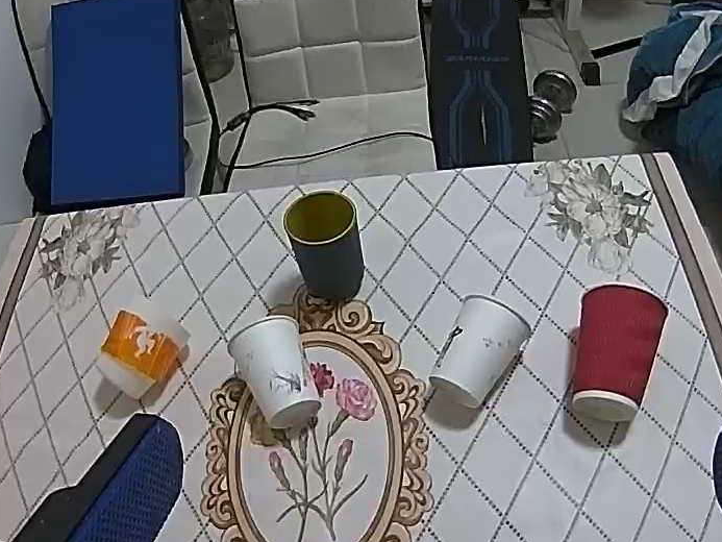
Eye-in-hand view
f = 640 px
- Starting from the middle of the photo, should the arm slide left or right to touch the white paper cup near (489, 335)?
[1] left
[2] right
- [2] right
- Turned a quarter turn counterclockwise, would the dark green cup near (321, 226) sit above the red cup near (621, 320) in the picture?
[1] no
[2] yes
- [1] no
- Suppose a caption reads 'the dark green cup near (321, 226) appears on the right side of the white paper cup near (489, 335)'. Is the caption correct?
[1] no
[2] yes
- [1] no
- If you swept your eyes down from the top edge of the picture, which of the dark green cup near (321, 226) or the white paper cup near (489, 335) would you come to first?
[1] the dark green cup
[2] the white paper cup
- [1] the dark green cup
